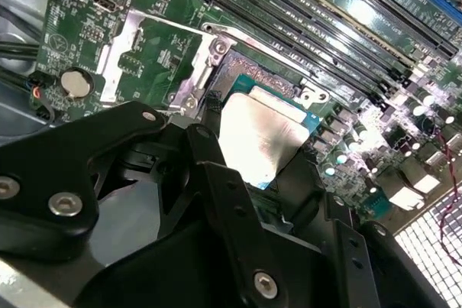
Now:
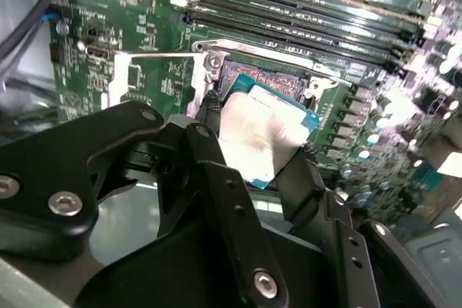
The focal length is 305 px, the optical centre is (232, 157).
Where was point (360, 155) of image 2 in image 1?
[327, 171]
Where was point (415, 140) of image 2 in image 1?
[376, 169]
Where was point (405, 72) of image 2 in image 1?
[386, 106]
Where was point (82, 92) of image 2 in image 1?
[73, 38]
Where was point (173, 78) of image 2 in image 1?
[173, 51]
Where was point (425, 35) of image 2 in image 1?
[410, 78]
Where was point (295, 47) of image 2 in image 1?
[298, 56]
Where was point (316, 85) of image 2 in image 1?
[307, 97]
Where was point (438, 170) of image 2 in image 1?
[390, 200]
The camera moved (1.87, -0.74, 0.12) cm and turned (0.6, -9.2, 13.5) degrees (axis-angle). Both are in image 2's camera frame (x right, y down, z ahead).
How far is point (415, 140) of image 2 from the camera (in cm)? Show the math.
In image 1: (376, 169)
Lens distortion: small
With the camera's turn undone = (376, 169) rotated by (-0.6, 9.2, -13.5) degrees = (440, 130)
Parallax in x = 440 − 415 = 25 px
Pixels from centre = 440 − 232 = 208 px
Depth = (focal length × move right − pixels from centre × move ahead) ÷ parallax = (305 × 1.87 − 208 × 0.12) ÷ 25 = (570.35 − 24.96) ÷ 25 = 545.39 ÷ 25 = 21.8 cm
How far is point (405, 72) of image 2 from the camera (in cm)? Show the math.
In image 1: (386, 106)
Lens distortion: small
With the camera's turn undone = (386, 106) rotated by (-0.6, 9.2, -13.5) degrees = (434, 60)
Parallax in x = 434 − 405 = 29 px
Pixels from centre = 434 − 232 = 202 px
Depth = (focal length × move right − pixels from centre × move ahead) ÷ parallax = (305 × 1.87 − 202 × 0.12) ÷ 29 = (570.35 − 24.24) ÷ 29 = 546.11 ÷ 29 = 18.8 cm
